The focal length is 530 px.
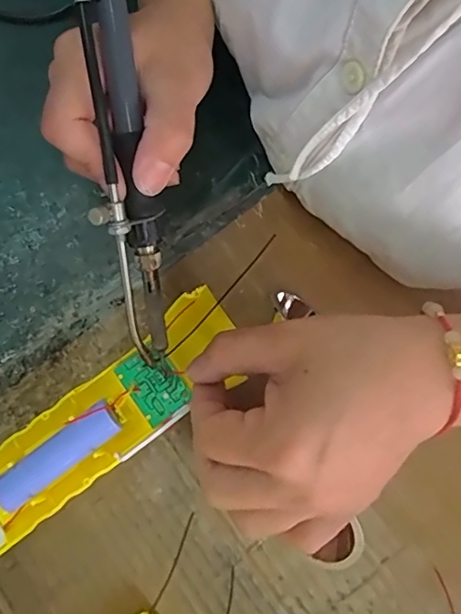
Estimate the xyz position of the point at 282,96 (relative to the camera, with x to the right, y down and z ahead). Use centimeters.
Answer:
(2.6, -10.8, 25.7)

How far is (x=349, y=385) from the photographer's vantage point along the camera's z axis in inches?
8.57

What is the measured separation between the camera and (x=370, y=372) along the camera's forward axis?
0.220 metres

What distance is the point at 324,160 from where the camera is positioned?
0.769ft

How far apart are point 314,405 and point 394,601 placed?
0.147 metres

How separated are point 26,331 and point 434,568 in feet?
0.804

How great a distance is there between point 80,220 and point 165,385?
0.110 m

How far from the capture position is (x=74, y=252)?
0.992ft

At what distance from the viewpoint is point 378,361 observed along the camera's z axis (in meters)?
0.222

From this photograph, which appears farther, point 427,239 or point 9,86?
point 9,86

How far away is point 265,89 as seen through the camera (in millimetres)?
271

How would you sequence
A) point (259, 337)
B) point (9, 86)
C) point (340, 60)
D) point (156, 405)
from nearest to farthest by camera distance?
point (340, 60)
point (259, 337)
point (156, 405)
point (9, 86)

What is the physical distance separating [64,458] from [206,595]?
0.101 m

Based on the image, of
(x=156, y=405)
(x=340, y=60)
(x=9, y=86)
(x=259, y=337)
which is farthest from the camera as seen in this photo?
(x=9, y=86)

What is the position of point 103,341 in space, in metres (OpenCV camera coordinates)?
(-0.071, 0.017, 0.296)

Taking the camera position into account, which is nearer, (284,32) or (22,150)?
(284,32)

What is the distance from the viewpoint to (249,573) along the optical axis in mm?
297

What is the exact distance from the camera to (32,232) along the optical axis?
299 millimetres

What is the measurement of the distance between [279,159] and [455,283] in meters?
0.105

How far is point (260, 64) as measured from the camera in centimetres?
25.1

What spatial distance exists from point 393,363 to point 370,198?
0.245ft

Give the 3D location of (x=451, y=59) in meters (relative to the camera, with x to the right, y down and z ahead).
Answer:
(0.078, -0.088, 0.180)

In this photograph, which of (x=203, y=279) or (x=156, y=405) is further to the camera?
(x=203, y=279)
